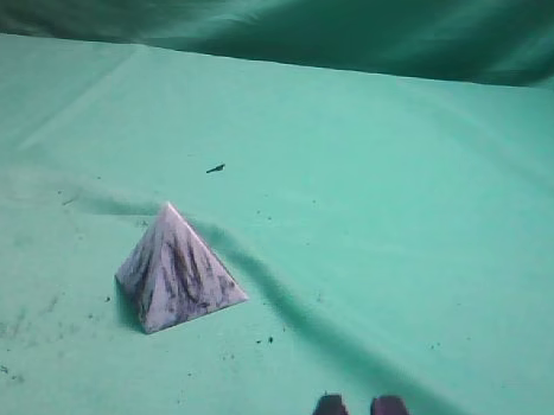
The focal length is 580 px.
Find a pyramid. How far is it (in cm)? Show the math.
Location: (174, 270)
Edges: (131, 308), (209, 248)
Span in pixels = sqrt((209 - 131)^2 + (308 - 248)^2) = 98 px
True span: about 5.4 cm
Distance from the camera = focal length * true span / span in pixels = 580 * 5.4 / 98 = 32.0 cm
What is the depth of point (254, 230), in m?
0.390
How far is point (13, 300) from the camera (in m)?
0.325
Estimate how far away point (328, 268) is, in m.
0.360
